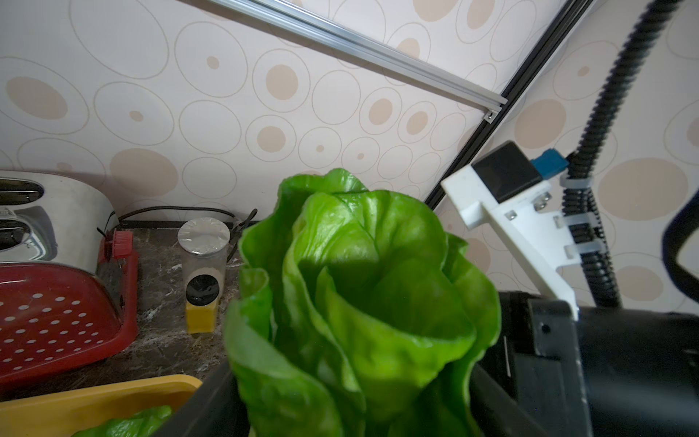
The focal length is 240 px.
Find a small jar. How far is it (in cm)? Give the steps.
Pixel: (202, 264)
Edges: (202, 218), (211, 332)
Span in the image = √((211 − 202)² + (332 − 218)²) = 114 px
Physical span ≈ 18.3 cm
Distance = focal length × physical span ÷ span in the image = 240 × 18.3 ÷ 114 = 38.5 cm
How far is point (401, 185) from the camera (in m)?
0.757
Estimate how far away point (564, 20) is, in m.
0.519
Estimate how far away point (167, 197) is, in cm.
53.2
